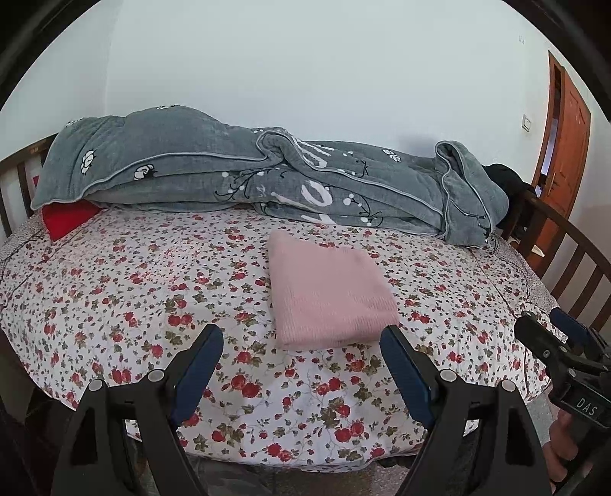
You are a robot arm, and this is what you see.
Operator: Give me the depth of the spot at pixel (278, 270).
Robot: approx. 0.407 metres
Operator: Estimate how far from the lens the spot at pixel (263, 319) is.
Robot: approx. 0.359 metres
Operator: From this vantage point, how far off is the spot at pixel (376, 251)?
Robot: approx. 0.594 metres
Operator: Depth to the spot at pixel (431, 156), please.
Robot: approx. 0.887 metres
Operator: The spot at pixel (278, 270) is how far from the spot at pixel (263, 319)?
Robot: approx. 0.091 metres
